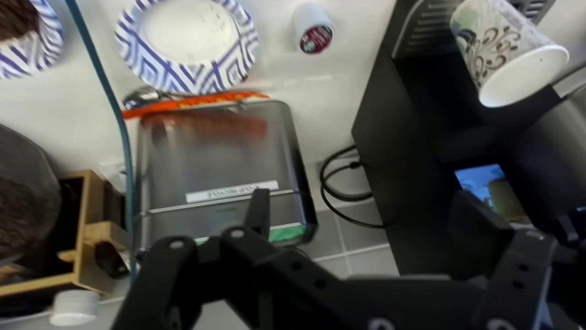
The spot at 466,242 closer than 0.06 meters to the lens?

no

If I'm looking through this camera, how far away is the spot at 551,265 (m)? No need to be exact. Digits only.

0.10

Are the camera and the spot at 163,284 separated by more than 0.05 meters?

yes

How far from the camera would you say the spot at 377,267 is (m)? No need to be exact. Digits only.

0.69

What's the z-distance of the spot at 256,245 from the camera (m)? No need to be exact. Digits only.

0.11

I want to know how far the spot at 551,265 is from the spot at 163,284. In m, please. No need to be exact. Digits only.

0.12

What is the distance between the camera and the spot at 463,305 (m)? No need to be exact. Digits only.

0.09

